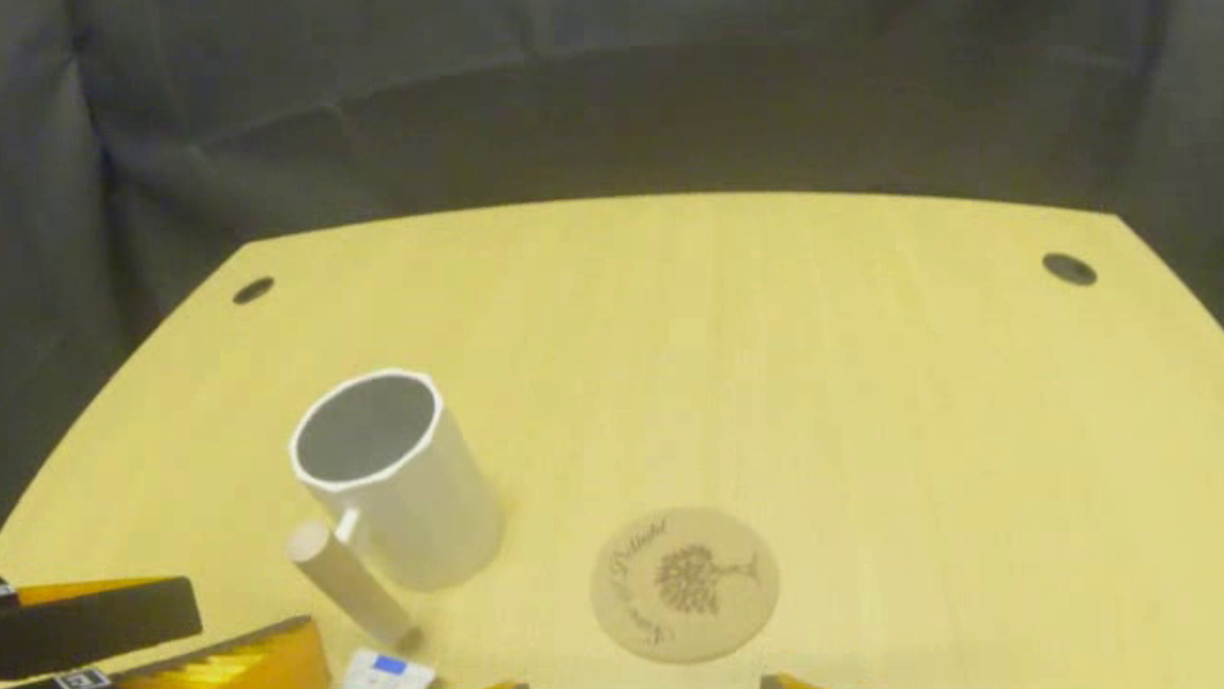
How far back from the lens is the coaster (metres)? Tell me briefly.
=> Looks like 0.268 meters.
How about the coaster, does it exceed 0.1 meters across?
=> No
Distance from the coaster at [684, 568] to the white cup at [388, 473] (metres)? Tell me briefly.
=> About 0.138 meters.
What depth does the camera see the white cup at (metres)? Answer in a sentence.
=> Its depth is about 0.212 meters.
